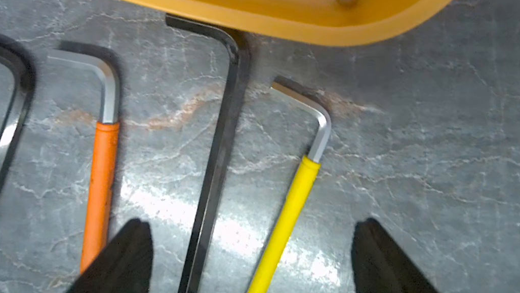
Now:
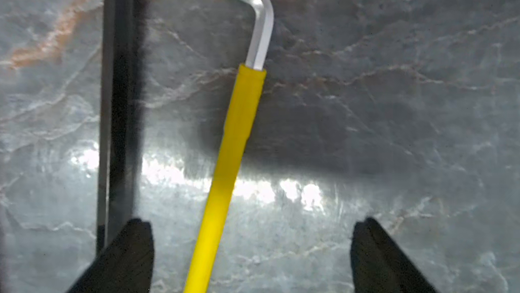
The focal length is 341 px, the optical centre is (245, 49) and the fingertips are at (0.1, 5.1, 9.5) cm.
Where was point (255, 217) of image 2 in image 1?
[297, 267]
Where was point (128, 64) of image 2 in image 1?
[227, 141]
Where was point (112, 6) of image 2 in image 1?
[228, 105]
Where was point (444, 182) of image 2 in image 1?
[438, 267]
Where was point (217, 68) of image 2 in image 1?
[286, 154]
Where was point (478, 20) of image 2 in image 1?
[470, 153]
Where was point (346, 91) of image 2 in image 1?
[373, 186]
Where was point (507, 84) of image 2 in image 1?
[489, 202]
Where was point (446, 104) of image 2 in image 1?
[444, 209]
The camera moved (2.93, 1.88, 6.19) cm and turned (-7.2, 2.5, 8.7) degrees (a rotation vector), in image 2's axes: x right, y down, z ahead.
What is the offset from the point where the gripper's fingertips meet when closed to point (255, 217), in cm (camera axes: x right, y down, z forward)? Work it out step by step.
In image 1: (297, 267)
Lens distortion: small
Corrected for the turn = (297, 267) rotated by (7.2, -2.5, -8.7) degrees = (306, 201)
Parallax in x = 306 - 255 = 51 px
Pixels from centre = 306 - 245 = 61 px
Depth = (focal length * move right - pixels from centre * move ahead) / parallax = (341 * 2.93 - 61 * 6.19) / 51 = (999.13 - 377.59) / 51 = 621.54 / 51 = 12.2 cm
Right of the camera ~ 0.4 cm
Down from the camera ~ 5.6 cm
Offset = (right, down, depth) - fingertips = (0.4, 5.6, 12.2) - (0.1, 5.1, 9.5) = (0.3, 0.5, 2.7) cm
Between the fingers? no
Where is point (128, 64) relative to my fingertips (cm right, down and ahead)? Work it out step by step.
In image 1: (227, 141)
Lens distortion: small
Corrected for the turn = (227, 141) rotated by (7.2, -2.5, -8.7) degrees = (223, 99)
Parallax in x = 223 - 128 = 95 px
Pixels from centre = 223 - 245 = -22 px
Depth = (focal length * move right - pixels from centre * move ahead) / parallax = (341 * 2.93 - (-22) * 6.19) / 95 = (999.13 - (-136.18)) / 95 = 1135.31 / 95 = 12.0 cm
Right of the camera = (x - centre x) * depth / focal length = (128 - 245) * 12.0 / 341 = -4.1 cm
Down from the camera = (y - centre y) * depth / focal length = (64 - 49) * 12.0 / 341 = 0.5 cm
Offset = (right, down, depth) - fingertips = (-4.1, 0.5, 12.0) - (0.1, 5.1, 9.5) = (-4.2, -4.6, 2.5) cm
Between the fingers? no
